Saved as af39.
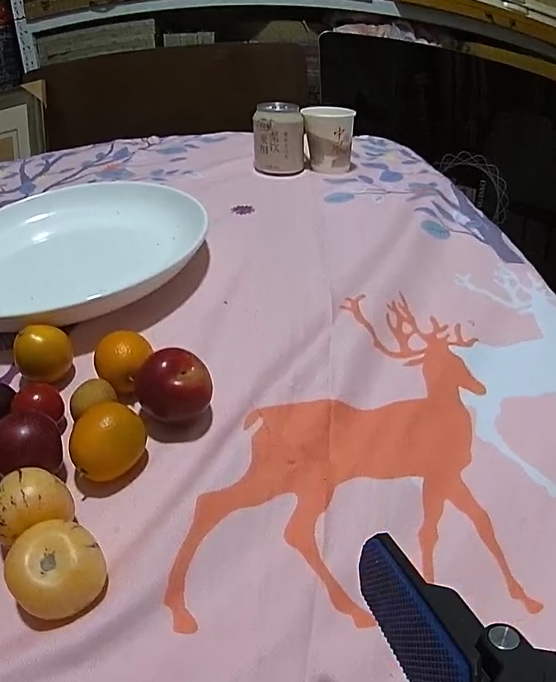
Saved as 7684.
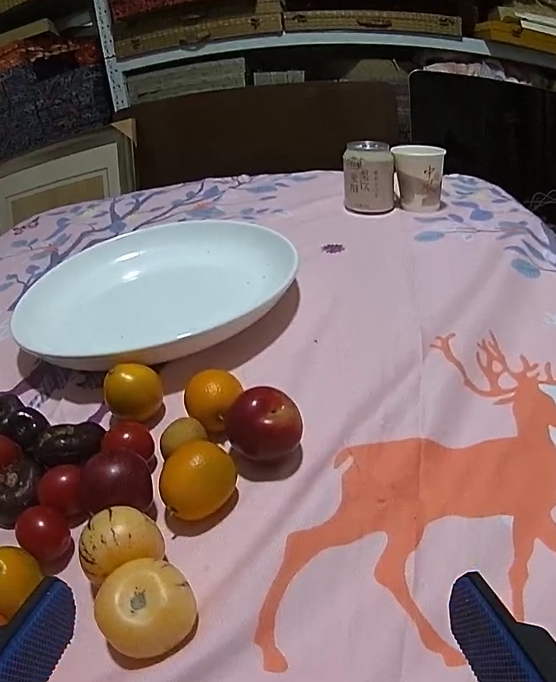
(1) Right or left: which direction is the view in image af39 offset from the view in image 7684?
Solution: right
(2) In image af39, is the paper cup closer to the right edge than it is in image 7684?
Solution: no
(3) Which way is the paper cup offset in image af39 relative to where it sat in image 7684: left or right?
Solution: left
